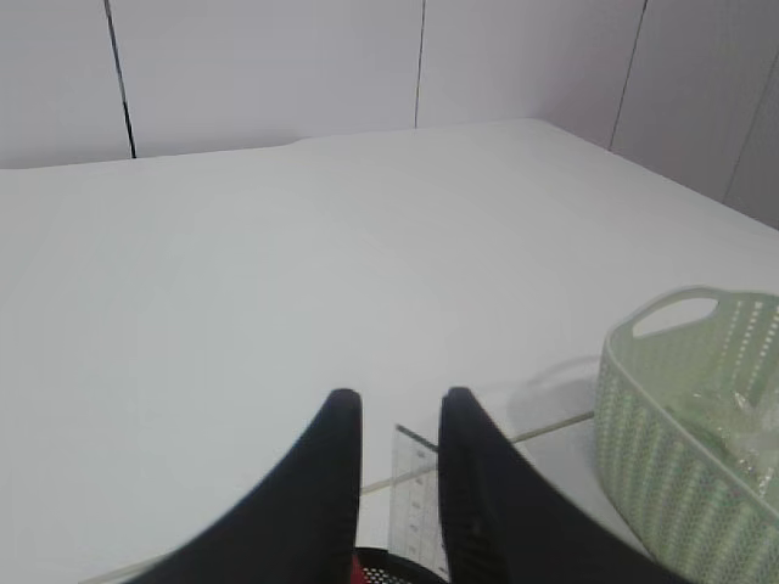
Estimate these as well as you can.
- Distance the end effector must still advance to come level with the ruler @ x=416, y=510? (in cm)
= 3.7
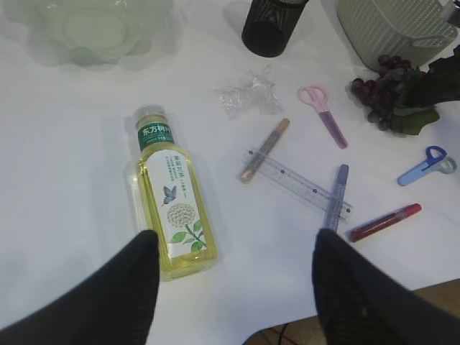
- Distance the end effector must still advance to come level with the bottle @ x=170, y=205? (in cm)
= 21.9
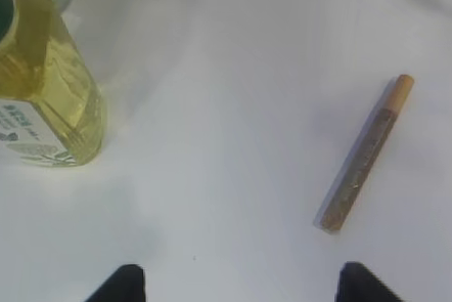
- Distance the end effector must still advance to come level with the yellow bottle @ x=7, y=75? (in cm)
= 12.0
